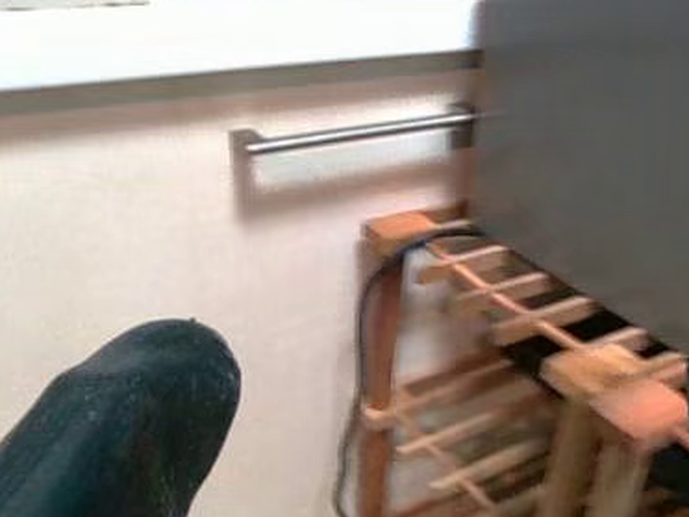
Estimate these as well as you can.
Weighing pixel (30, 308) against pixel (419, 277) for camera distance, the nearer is pixel (30, 308).
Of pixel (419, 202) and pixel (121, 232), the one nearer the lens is pixel (121, 232).
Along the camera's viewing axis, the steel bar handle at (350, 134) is 0.539 m out.
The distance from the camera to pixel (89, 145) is 0.474 m.
